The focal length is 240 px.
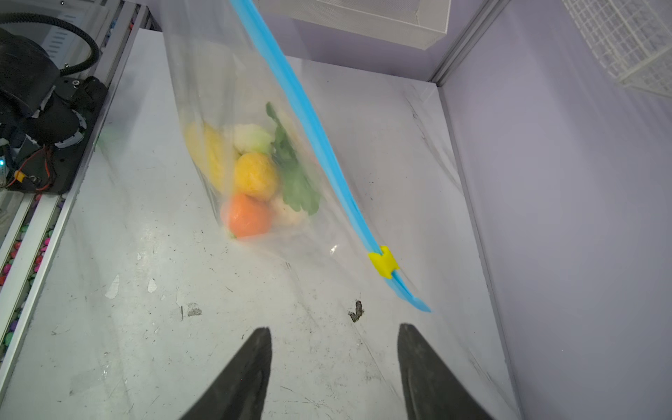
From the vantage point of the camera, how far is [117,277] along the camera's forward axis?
0.33 metres

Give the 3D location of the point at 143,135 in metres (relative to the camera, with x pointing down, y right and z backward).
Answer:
(-0.110, -0.327, -0.408)

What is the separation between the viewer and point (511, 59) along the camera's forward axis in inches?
18.74

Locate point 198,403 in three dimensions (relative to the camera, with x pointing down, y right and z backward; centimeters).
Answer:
(4.8, -3.4, -6.0)

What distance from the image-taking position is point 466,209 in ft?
1.70

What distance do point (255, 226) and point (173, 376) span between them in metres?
0.21

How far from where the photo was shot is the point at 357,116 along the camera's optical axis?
537 mm

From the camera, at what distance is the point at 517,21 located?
18.45 inches

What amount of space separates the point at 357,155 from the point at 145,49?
469 mm

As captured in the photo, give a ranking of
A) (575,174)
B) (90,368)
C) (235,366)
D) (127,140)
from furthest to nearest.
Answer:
(127,140), (575,174), (90,368), (235,366)

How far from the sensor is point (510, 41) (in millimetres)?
483

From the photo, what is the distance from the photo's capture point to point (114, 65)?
0.44 m

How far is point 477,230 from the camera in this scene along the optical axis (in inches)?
20.64

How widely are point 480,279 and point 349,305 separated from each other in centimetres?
27.5

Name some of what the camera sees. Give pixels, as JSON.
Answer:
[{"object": "small yellow slider", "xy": [383, 262]}, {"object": "crinkly clear plastic zip-top bag", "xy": [214, 73]}]

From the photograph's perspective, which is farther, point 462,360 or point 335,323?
point 462,360

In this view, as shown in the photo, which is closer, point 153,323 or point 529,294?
point 153,323

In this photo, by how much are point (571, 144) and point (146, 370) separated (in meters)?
0.68
